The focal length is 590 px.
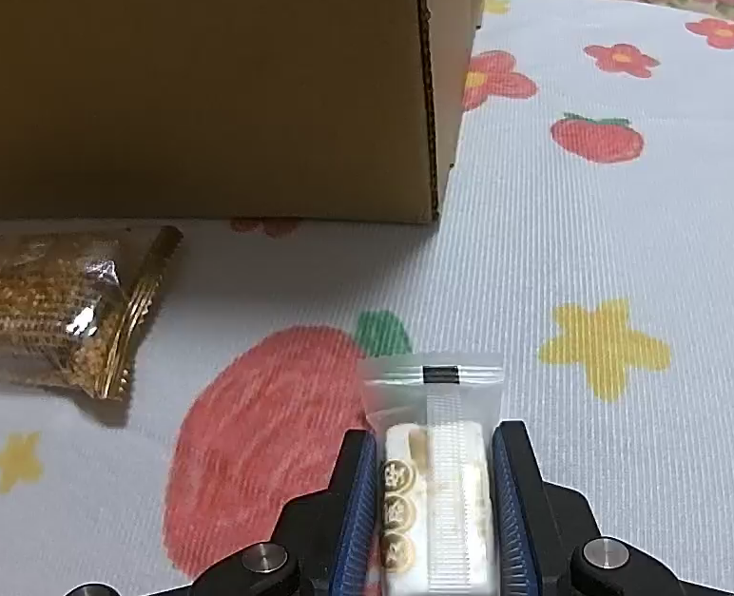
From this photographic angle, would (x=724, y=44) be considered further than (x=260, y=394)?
Yes

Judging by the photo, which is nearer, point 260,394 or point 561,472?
point 561,472

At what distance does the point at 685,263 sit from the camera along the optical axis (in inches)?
6.04

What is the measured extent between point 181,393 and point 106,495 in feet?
0.114

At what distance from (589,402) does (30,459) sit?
151 mm

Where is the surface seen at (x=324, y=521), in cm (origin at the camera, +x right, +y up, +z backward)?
(-0.7, -3.5, -8.9)

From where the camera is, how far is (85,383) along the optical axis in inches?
5.66

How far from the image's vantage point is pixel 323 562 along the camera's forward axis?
0.259 feet

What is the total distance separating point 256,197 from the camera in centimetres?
18.3

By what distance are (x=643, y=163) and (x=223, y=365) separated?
153 millimetres

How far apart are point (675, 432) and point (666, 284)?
0.156 feet

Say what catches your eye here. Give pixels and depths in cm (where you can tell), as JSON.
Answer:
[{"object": "flowered sheet", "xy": [688, 240], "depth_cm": 16.0}, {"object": "cracker pack", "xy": [51, 297], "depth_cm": 15.4}, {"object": "clear-wrapped white pastry", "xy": [436, 506]}, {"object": "box", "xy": [184, 49], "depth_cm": 14.3}]

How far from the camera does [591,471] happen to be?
0.119 metres

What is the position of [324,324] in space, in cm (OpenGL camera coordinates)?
(-1.2, -0.7, -15.9)

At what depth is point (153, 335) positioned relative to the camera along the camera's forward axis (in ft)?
0.545

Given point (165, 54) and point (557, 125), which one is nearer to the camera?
point (165, 54)

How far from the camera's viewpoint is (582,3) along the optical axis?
28.4 centimetres

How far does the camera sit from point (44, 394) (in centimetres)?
15.7
